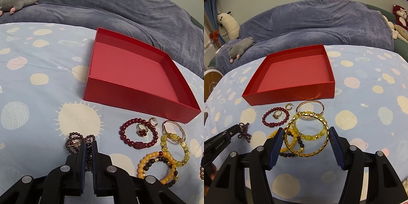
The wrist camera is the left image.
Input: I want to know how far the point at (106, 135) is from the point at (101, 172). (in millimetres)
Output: 99 millimetres.
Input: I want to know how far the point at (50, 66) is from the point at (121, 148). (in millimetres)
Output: 197 millimetres.
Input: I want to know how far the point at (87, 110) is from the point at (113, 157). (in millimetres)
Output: 77 millimetres.
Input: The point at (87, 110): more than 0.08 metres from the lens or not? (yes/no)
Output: Yes.
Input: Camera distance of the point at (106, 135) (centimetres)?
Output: 16.9 centimetres.
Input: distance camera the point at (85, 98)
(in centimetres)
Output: 19.1 centimetres.
